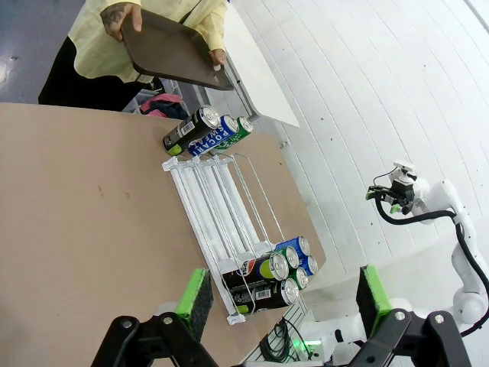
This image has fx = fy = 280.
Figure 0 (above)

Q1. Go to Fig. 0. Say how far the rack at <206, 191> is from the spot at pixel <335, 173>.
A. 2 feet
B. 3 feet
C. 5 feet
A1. C

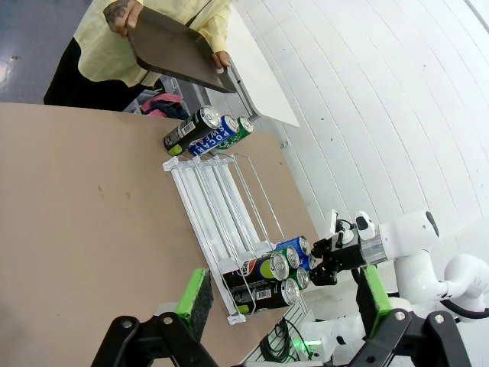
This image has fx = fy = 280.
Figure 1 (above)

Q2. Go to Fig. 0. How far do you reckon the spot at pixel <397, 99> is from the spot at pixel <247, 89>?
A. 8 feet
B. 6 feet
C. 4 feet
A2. C

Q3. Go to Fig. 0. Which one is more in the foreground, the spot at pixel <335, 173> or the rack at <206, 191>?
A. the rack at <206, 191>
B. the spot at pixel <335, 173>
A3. A

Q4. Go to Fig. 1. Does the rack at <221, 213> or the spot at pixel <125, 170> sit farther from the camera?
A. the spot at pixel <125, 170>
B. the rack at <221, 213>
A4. B

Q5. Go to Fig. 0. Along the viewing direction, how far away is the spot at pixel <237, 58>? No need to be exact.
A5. 4 feet

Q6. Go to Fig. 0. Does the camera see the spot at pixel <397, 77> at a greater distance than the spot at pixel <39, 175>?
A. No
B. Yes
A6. B

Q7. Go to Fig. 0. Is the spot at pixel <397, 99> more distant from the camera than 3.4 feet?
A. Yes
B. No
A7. A

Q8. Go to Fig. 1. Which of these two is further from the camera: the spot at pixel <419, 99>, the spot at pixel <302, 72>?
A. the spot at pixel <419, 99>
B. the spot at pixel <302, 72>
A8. B

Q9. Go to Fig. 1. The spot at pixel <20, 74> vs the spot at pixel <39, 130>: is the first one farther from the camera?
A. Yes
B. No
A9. A

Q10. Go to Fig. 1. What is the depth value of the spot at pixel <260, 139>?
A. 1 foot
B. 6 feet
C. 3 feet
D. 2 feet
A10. C

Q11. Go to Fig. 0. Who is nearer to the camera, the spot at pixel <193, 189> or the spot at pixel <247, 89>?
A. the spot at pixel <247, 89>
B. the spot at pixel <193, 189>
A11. B

